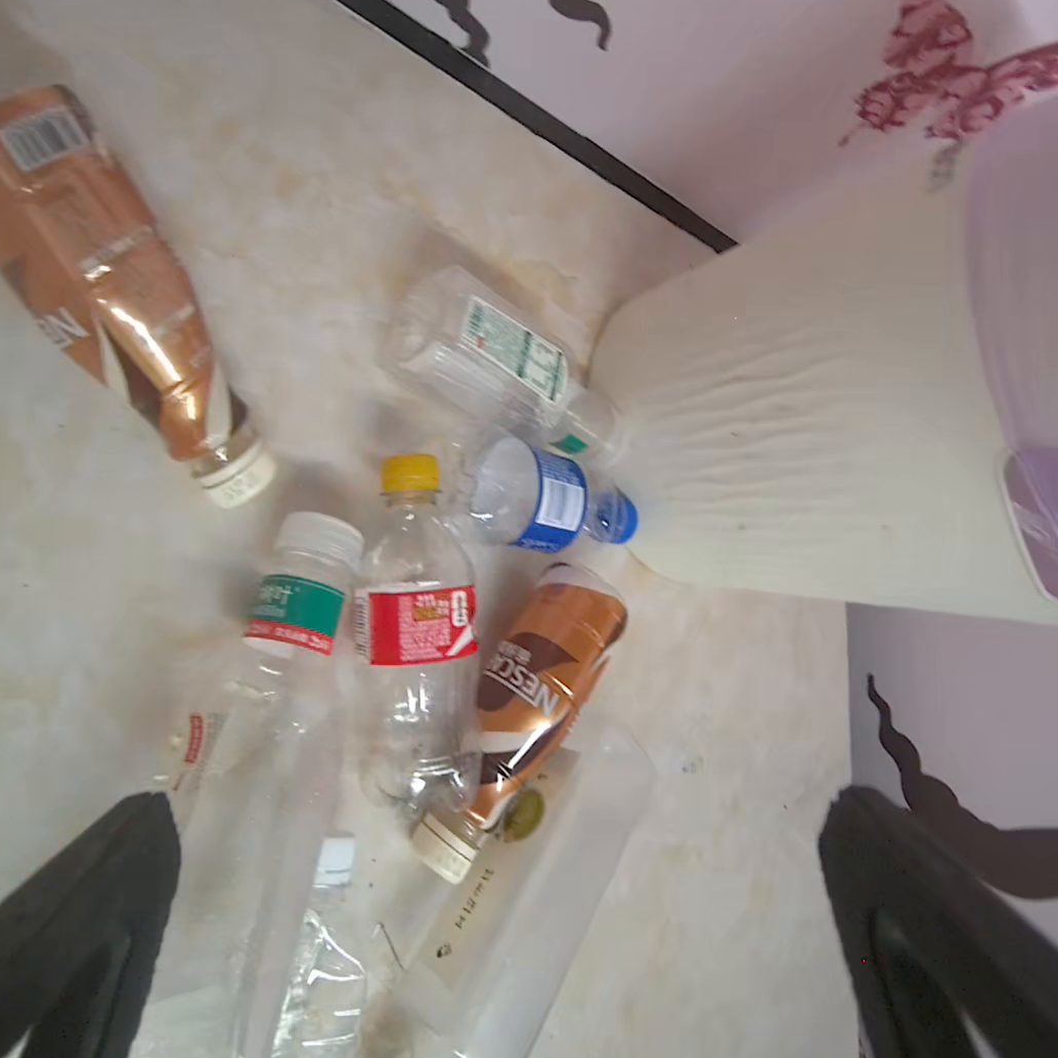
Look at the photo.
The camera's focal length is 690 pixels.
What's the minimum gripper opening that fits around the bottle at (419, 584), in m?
0.056 metres.
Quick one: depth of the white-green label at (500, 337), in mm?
367 millimetres.
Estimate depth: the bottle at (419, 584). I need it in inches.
12.7 inches.
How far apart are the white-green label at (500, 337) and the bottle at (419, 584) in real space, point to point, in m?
0.129 metres.
